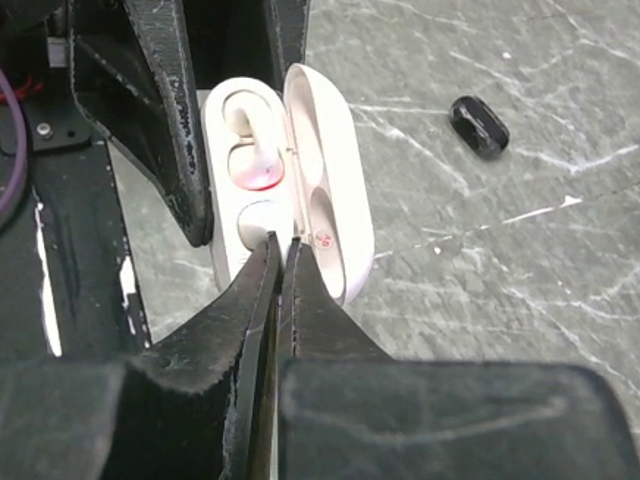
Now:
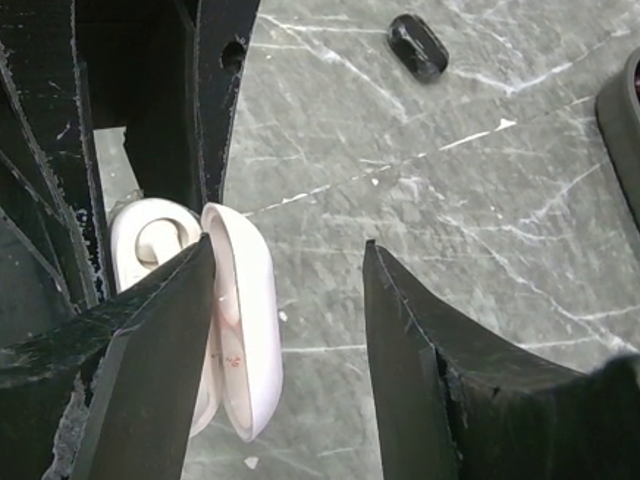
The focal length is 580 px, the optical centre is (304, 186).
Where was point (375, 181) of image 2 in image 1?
[437, 250]
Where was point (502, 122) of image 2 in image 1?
[567, 199]
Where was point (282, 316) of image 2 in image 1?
hidden
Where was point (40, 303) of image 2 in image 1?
[114, 343]
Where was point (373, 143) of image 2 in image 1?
[435, 213]
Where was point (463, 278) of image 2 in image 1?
[530, 352]
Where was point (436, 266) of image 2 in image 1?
[501, 338]
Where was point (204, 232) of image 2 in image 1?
moved
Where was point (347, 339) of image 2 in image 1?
hidden
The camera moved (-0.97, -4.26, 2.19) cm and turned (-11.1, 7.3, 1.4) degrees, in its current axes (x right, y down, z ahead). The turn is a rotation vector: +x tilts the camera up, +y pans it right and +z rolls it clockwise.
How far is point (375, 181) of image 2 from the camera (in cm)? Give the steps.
Match in image 1: (437, 250)
Lens distortion: small
With the camera's turn undone = (437, 250) rotated by (11.1, -7.3, -1.4) degrees = (361, 135)
Disparity in y = 135 - 181 = -46 px
Pixels from centre = 135 - 186 = -51 px
Depth = (focal length · move down - pixels from centre · move ahead) / disparity = (580 · (-4.26) - (-51) · 2.19) / (-46) = (-2470.8 - (-111.69)) / (-46) = -2359.11 / (-46) = 51.3 cm
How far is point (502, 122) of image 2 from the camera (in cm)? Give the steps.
Match in image 1: (567, 199)
Lens distortion: small
With the camera's turn undone = (567, 199) rotated by (11.1, -7.3, -1.4) degrees = (484, 82)
Disparity in y = 82 - 122 = -40 px
Pixels from centre = 82 - 186 = -104 px
Depth = (focal length · move down - pixels from centre · move ahead) / disparity = (580 · (-4.26) - (-104) · 2.19) / (-40) = (-2470.8 - (-227.76)) / (-40) = -2243.04 / (-40) = 56.1 cm
